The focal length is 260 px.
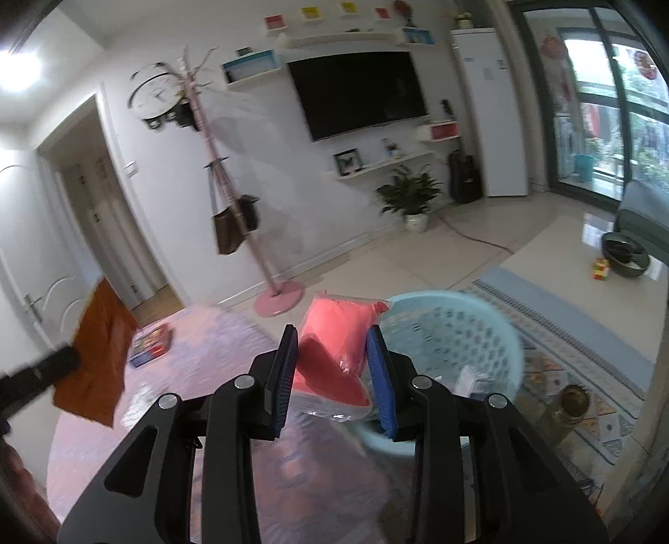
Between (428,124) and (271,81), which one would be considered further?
(428,124)

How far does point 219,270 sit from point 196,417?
5.979 feet

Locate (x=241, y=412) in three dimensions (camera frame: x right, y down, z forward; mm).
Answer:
(-27, 41, 64)

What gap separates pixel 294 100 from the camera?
1.43 meters

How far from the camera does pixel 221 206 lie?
1.43m

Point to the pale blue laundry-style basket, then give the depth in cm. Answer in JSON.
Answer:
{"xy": [452, 335], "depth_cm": 39.8}

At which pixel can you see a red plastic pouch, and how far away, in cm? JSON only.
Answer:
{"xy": [341, 331], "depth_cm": 11.8}

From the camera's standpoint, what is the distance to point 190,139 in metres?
1.29

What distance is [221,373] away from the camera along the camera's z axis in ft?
0.85

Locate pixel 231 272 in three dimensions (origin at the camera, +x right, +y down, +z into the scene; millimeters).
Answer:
(-734, -3, 1750)

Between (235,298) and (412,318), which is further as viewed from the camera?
(235,298)

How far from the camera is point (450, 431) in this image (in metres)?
0.05

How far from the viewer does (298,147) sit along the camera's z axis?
158.2cm

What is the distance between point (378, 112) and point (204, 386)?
1.94 meters

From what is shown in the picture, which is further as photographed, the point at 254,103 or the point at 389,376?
the point at 254,103

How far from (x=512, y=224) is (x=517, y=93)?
129.6 centimetres

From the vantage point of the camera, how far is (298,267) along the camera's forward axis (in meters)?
1.93

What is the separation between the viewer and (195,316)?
37.8 cm

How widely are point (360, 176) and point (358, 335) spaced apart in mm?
1862
